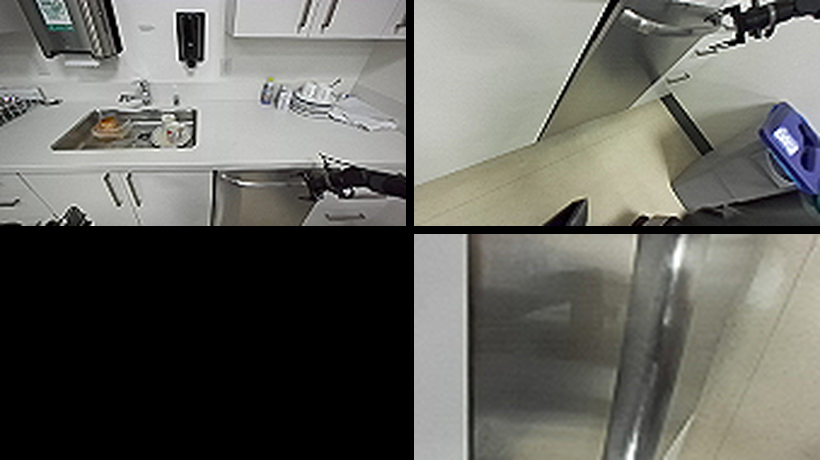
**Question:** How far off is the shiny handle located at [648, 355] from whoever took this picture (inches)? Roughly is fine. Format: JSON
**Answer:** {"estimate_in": 6}

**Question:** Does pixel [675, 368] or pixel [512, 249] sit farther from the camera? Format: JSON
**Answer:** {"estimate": "pixel [675, 368]"}

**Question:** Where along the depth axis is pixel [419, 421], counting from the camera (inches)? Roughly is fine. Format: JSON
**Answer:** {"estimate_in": 4}

